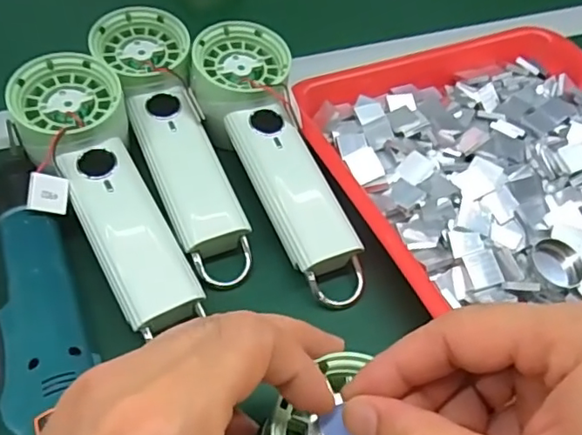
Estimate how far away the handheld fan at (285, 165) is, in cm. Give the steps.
Edge pixels: (221, 21), (330, 308)
True span ≈ 18.9 cm
Span in the image = √((330 - 221)² + (308 - 21)²) = 307 px
Focal length ≈ 570 px
Distance = focal length × true span / span in the image = 570 × 18.9 / 307 = 35.1 cm
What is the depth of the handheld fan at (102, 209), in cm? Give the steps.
Edge pixels: (46, 54), (159, 332)
True span ≈ 17.0 cm
Span in the image = √((159 - 46)² + (332 - 54)²) = 300 px
Distance = focal length × true span / span in the image = 570 × 17.0 / 300 = 32.3 cm
